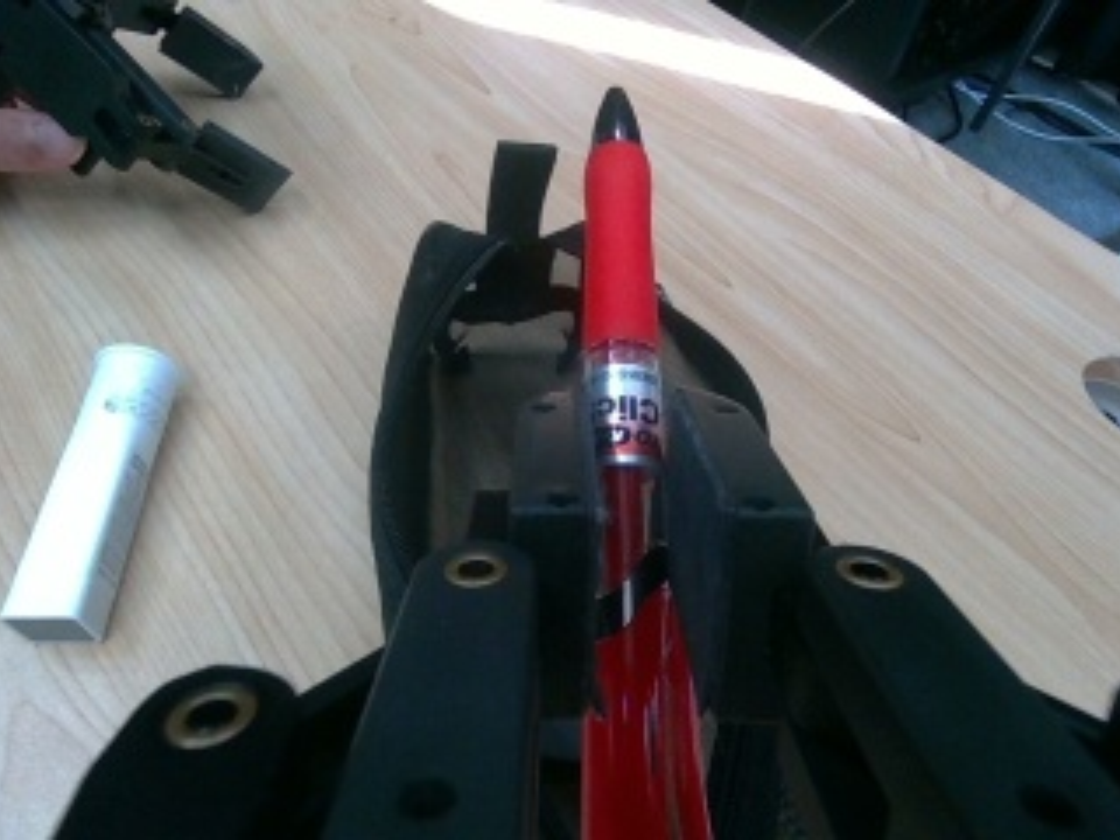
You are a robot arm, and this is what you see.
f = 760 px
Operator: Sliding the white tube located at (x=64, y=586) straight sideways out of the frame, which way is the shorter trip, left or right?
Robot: left
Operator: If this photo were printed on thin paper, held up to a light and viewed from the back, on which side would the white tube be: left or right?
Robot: right
